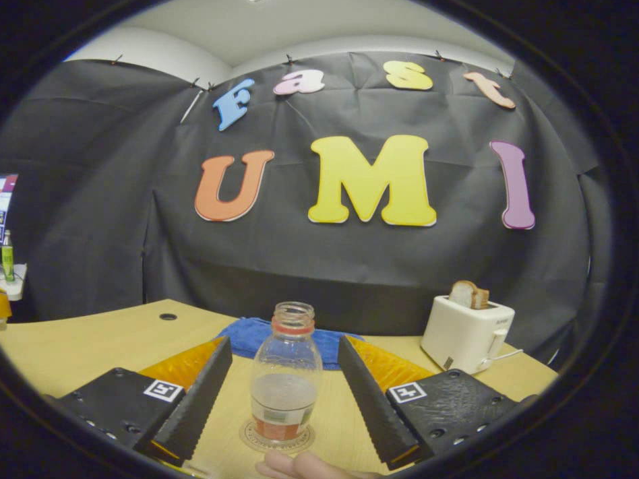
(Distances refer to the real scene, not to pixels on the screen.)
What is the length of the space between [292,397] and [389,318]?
1.606 ft

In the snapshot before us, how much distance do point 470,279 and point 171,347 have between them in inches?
29.52

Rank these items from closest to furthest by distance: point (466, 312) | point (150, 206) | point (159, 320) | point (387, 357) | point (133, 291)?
point (387, 357), point (466, 312), point (159, 320), point (133, 291), point (150, 206)

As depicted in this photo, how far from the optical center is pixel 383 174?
0.58 meters

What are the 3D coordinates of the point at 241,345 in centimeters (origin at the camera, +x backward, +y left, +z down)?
(-35.4, 14.4, 23.5)

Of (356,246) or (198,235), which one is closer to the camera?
(356,246)

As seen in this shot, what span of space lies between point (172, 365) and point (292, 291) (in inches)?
21.34

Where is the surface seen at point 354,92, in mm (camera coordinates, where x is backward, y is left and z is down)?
(-654, -161, -644)

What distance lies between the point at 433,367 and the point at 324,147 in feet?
2.49

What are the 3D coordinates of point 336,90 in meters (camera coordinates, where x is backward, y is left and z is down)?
(-0.681, -0.098, -0.680)

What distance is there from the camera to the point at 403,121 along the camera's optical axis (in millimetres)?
578

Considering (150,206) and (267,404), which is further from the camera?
(150,206)

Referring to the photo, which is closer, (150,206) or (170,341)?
(170,341)

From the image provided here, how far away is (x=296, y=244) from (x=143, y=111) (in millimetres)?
1225

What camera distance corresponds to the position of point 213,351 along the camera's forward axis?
0.359ft

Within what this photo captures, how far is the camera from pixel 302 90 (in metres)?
0.73

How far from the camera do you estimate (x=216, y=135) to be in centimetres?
83.6

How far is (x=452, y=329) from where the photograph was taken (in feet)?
1.16

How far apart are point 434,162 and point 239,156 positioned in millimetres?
693

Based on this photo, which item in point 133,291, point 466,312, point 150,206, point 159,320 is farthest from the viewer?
point 150,206

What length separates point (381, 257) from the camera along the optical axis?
1.822 feet

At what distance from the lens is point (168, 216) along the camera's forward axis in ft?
2.55

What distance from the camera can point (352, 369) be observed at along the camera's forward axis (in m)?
0.11
